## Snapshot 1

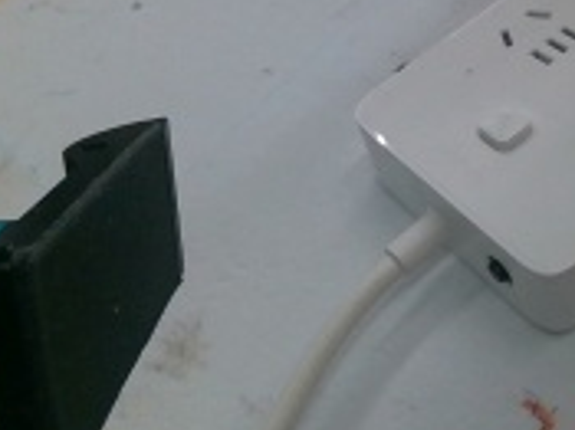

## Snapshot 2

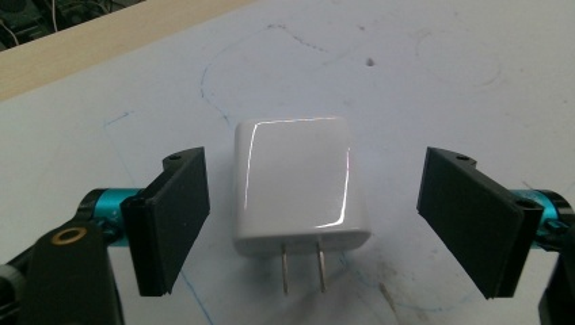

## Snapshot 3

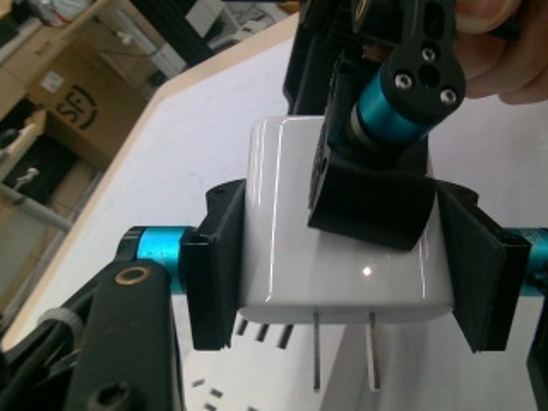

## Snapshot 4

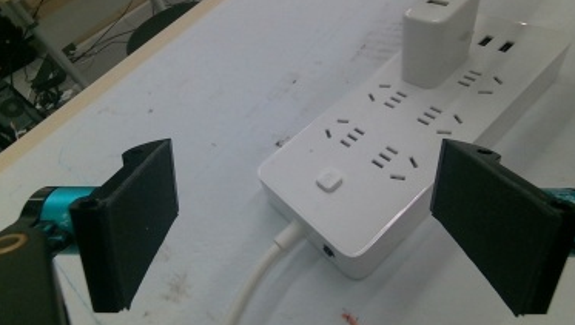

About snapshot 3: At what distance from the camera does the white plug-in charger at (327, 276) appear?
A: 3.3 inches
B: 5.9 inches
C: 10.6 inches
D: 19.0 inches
A
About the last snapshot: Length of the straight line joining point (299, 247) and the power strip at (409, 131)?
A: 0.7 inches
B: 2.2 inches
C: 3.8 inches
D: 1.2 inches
C
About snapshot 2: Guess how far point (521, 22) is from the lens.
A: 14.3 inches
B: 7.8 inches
B
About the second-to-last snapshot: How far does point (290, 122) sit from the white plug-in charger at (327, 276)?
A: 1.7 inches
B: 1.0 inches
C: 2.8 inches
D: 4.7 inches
A
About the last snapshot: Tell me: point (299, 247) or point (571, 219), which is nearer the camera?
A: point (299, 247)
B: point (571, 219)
B
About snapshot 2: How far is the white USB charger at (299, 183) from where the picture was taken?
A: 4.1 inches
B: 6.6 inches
A
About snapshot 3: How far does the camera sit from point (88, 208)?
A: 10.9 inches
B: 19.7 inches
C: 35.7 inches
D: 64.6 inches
B
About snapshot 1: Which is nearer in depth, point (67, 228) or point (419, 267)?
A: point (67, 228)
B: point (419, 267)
A
